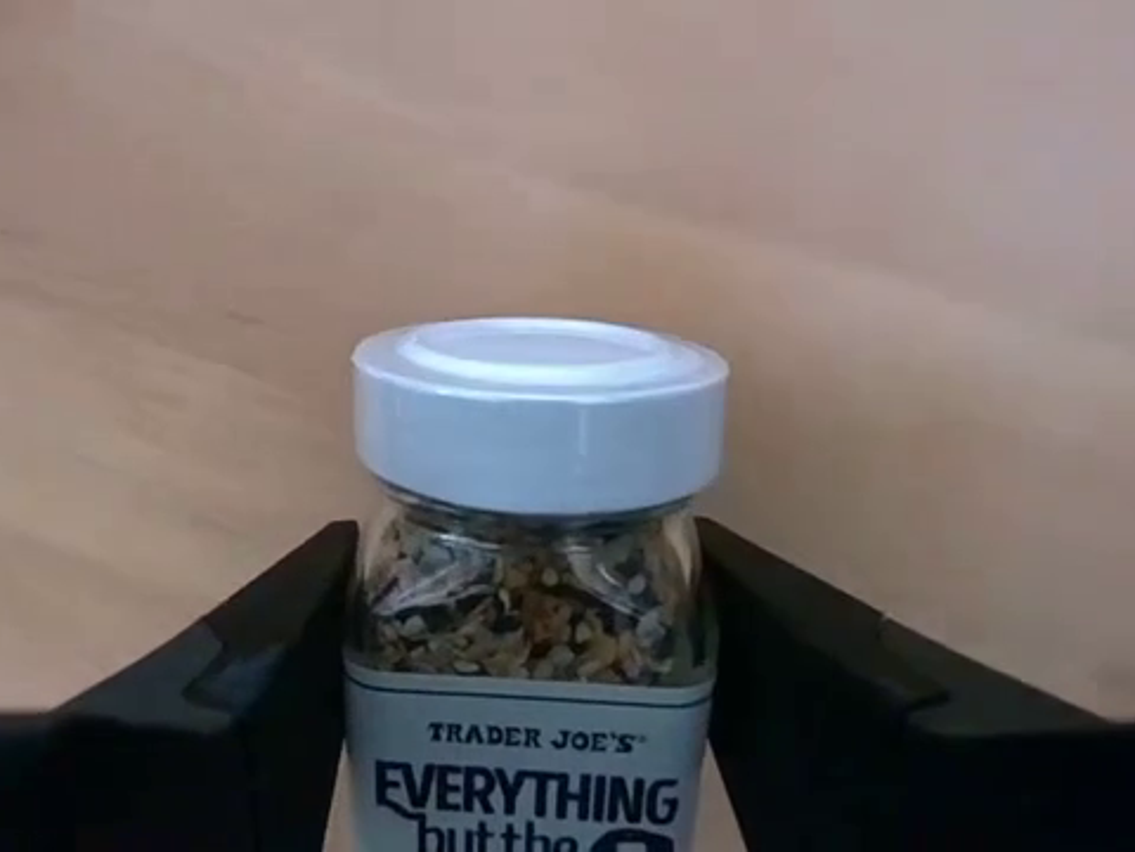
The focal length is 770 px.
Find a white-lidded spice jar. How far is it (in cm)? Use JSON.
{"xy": [530, 642], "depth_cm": 7.9}
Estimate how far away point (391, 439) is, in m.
0.08
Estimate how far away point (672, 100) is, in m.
0.12
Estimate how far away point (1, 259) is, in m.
0.15
